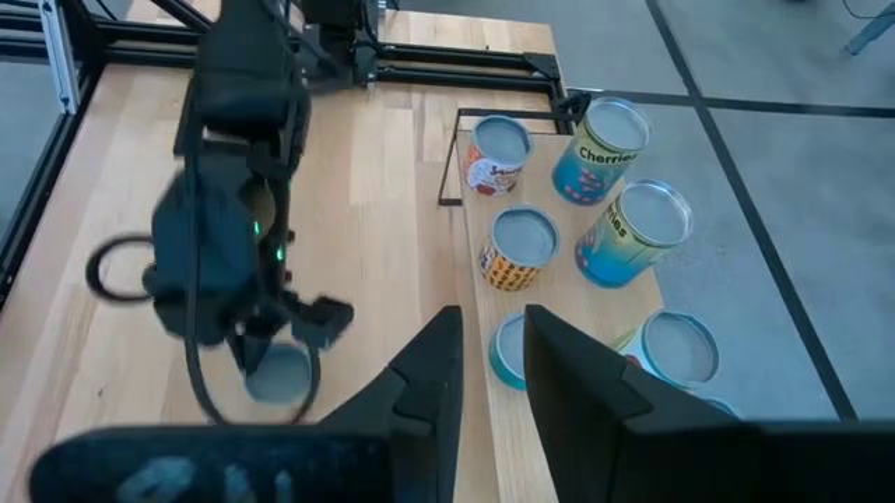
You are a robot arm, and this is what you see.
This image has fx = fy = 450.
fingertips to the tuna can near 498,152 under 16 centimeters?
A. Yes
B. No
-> B.
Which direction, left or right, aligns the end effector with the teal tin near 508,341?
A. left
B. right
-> B.
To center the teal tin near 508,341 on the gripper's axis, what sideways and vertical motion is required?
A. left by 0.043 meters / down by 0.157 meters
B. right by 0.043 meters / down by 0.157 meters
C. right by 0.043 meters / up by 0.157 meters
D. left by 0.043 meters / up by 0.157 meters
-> B.
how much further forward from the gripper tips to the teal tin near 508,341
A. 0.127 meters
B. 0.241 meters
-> B.
